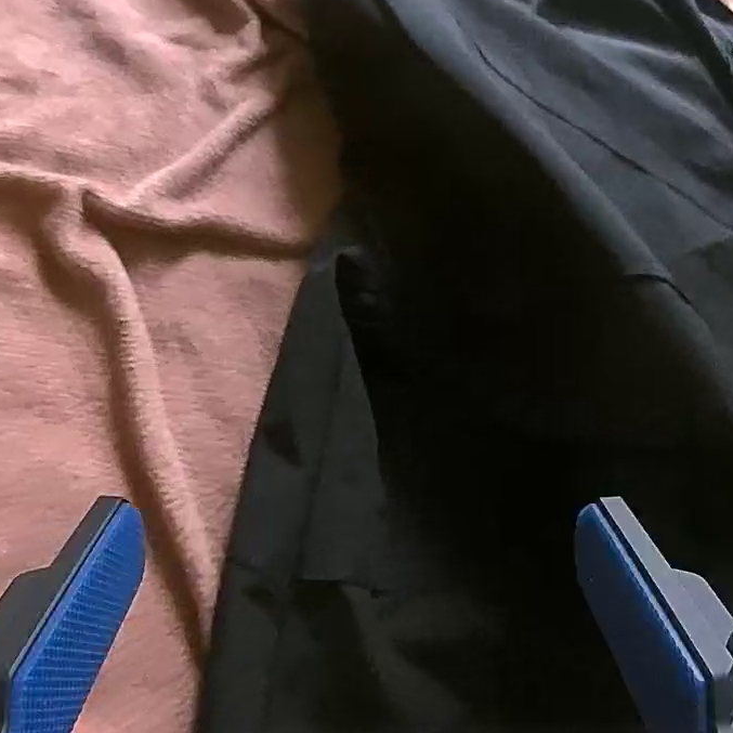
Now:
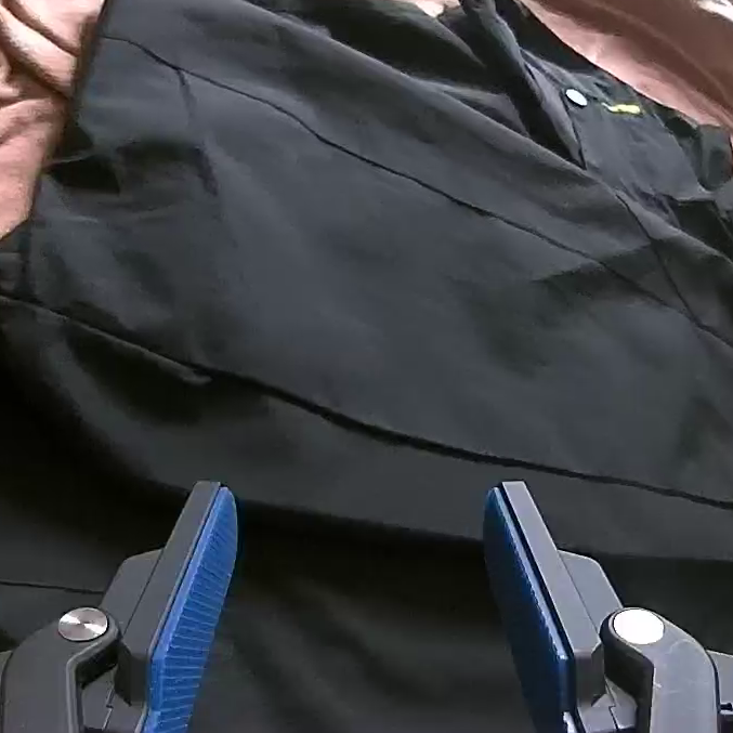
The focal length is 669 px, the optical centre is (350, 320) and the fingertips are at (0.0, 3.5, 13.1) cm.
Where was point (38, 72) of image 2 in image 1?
[288, 24]
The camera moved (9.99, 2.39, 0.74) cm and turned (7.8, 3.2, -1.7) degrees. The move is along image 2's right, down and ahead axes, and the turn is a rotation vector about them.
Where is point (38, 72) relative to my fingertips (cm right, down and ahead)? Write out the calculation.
Same point in image 1: (288, 24)
Lens distortion: too large to triangulate
Depth ≈ 24.7 cm
Right of the camera ≈ -13.2 cm
Down from the camera ≈ -10.6 cm
From the fingertips = (right, down, depth) − fingertips = (-13.2, -10.6, 24.7) − (0.0, 3.5, 13.1) = (-13.2, -14.1, 11.6) cm
Between the fingers? no
